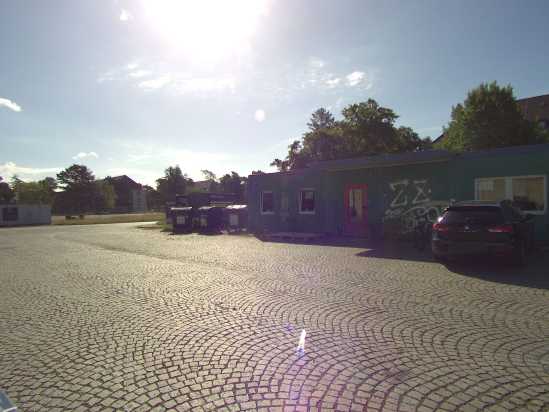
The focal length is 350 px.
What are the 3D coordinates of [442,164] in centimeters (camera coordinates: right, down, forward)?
(580, -140, 1235)

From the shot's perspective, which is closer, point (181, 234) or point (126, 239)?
point (126, 239)

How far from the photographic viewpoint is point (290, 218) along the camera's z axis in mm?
16607

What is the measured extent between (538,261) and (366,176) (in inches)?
267

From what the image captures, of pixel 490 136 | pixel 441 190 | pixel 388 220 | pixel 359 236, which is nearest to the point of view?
pixel 441 190

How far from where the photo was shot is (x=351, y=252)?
10510 millimetres

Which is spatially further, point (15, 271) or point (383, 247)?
point (383, 247)

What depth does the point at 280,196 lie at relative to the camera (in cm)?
1698

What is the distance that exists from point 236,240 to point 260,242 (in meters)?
1.48

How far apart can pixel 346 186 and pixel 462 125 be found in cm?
2478

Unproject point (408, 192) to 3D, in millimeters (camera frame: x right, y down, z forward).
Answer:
(4952, -497, 13140)

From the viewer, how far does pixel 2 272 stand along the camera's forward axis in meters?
8.20

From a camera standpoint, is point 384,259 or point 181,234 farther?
point 181,234

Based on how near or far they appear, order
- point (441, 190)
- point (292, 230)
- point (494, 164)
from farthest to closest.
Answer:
1. point (292, 230)
2. point (441, 190)
3. point (494, 164)

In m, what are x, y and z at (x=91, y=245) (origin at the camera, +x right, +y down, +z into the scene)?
(-8.42, 1.77, 15.67)

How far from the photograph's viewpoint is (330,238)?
14890 millimetres

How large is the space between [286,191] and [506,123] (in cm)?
2718

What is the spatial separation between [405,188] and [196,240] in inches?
360

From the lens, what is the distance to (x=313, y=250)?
11234 millimetres

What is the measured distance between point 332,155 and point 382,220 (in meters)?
30.0

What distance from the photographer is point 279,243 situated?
13539 millimetres

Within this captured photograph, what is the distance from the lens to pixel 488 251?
721 centimetres

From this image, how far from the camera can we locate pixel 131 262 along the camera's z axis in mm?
9832
